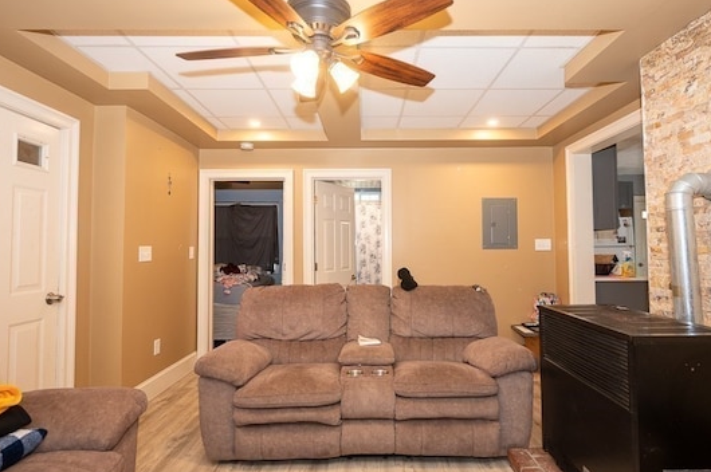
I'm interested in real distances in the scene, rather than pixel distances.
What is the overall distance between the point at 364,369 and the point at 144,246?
6.97 feet

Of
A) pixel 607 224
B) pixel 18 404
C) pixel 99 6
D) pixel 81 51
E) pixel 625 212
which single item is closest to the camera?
pixel 18 404

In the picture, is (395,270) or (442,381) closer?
(442,381)

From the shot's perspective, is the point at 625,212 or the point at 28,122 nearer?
the point at 28,122

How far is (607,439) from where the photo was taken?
5.21ft

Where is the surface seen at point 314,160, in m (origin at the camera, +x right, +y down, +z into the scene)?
(-0.44, -0.82, 4.40)

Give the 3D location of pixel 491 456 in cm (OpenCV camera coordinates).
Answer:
(77, 124, 223)

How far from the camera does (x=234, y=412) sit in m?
2.22

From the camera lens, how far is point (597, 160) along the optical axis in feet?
12.8

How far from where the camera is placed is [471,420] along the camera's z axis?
221 centimetres

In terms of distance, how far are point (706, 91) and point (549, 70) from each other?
979 mm

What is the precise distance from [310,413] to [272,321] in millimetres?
806

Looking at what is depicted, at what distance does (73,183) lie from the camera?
9.53 feet

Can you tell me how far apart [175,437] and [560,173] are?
4099mm

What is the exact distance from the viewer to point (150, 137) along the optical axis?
344 cm

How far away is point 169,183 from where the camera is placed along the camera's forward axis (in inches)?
148

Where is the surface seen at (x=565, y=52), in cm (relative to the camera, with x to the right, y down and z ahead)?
(130, -113, 244)

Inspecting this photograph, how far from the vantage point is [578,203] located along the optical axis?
12.6ft

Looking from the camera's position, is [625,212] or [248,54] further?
[625,212]

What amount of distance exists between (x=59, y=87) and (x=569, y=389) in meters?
3.59

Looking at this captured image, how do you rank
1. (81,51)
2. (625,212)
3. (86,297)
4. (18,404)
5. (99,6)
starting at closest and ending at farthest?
(18,404), (99,6), (81,51), (86,297), (625,212)

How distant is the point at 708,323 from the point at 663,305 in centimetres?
31

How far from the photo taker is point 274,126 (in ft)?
13.0
